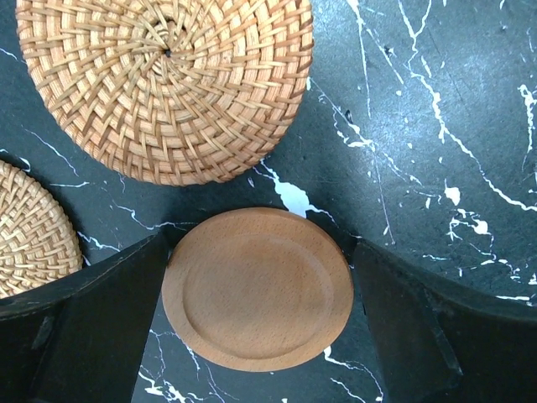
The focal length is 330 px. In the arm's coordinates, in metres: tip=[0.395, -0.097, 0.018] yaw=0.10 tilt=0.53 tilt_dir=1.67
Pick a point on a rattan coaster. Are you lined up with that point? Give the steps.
Rattan coaster: at (178, 91)
Where the gripper would land: (258, 245)
Offset right in the image ≈ -0.030 m
Offset up in the image ≈ 0.066 m
Image right, in the arm's axes = (cos(yaw), sin(yaw)) = (cos(0.10), sin(0.10)) = (0.995, 0.100)
Image up, in the arm's axes = (-sin(yaw), cos(yaw)) = (-0.100, 0.995)
Move = offset right · image right + offset up · image up = -0.030 · (0.995, 0.100) + 0.066 · (-0.100, 0.995) = (-0.036, 0.063) m
Target = tip + move = (0.395, -0.097) + (-0.036, 0.063) = (0.359, -0.034) m
Length of the move = √((-0.036)² + 0.063²) = 0.073 m
Lined up (within 0.02 m)? 0.073 ≥ 0.02, so no
